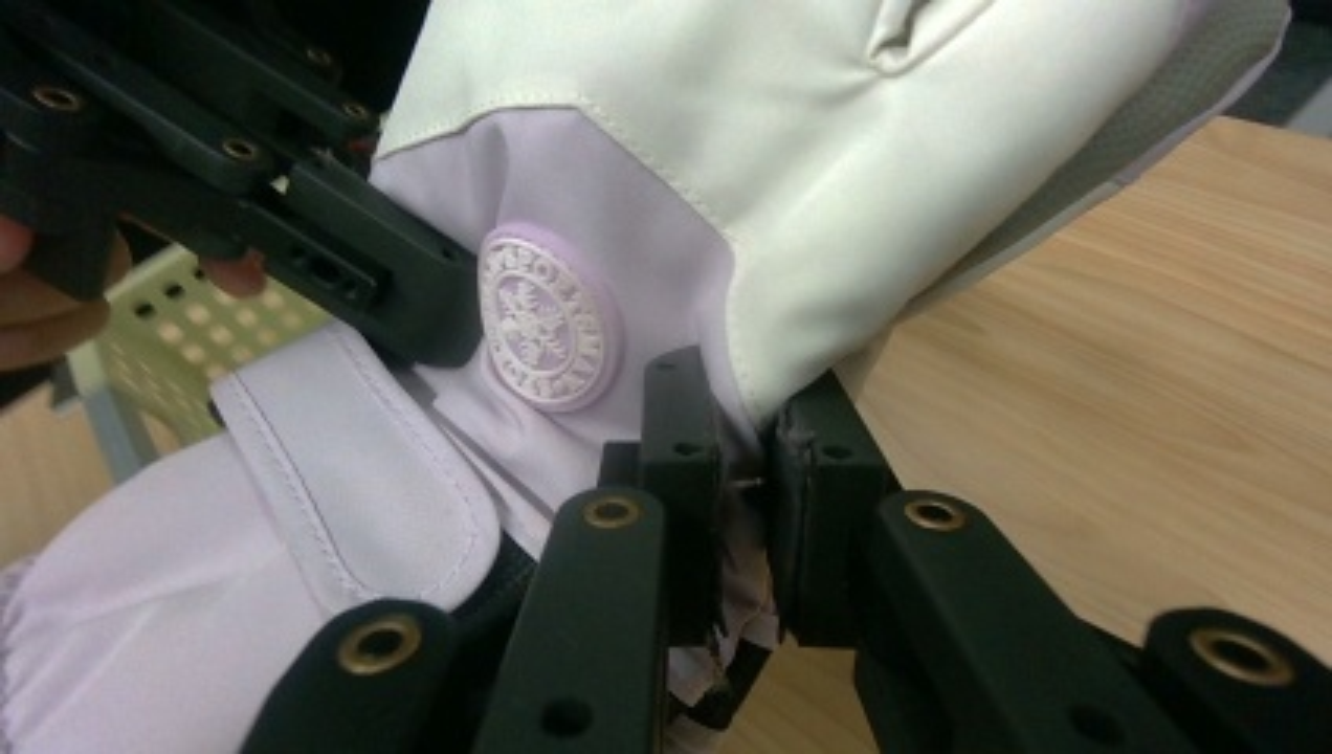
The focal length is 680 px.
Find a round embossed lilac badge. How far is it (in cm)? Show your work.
Pixel: (548, 309)
Endpoints: (543, 234), (556, 410)
Size in the image = √((556 - 543)² + (410 - 234)²) = 176 px
Actual size ≈ 2.5 cm
Depth = focal length · actual size / size in the image = 680 · 2.5 / 176 = 9.7 cm
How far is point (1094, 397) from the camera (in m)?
0.263
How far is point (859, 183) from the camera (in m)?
0.077
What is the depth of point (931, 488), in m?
0.254
